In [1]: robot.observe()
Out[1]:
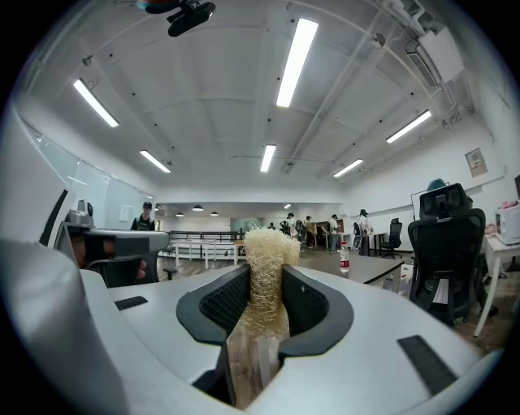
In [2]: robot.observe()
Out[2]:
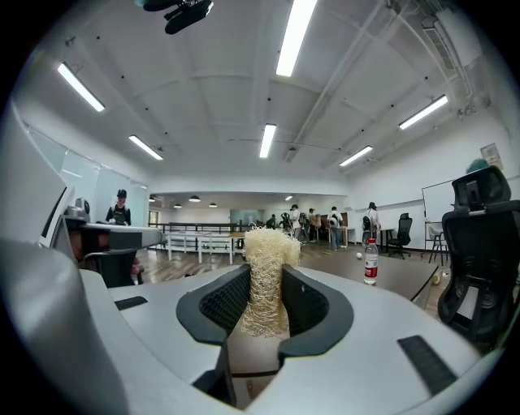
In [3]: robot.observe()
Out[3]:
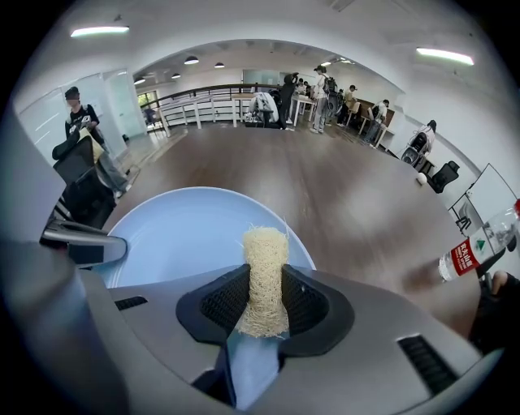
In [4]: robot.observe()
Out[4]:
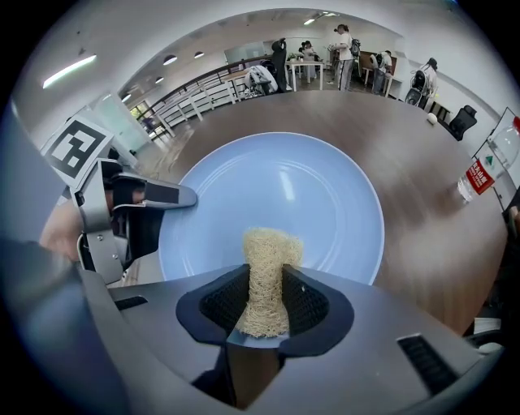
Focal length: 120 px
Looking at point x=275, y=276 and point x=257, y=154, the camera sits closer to point x=275, y=276.
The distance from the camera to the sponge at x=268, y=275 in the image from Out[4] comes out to 0.1 meters.
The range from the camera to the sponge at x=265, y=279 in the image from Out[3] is 0.1 meters.
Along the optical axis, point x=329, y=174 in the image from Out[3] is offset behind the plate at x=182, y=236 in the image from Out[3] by 0.1 meters.
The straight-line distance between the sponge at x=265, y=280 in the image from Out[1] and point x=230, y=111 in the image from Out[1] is 3.2 meters.
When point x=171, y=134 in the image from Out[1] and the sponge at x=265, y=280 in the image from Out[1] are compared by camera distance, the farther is point x=171, y=134 in the image from Out[1].
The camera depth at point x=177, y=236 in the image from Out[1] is 4.3 meters.
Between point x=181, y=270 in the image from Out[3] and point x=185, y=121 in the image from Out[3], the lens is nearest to point x=181, y=270 in the image from Out[3].
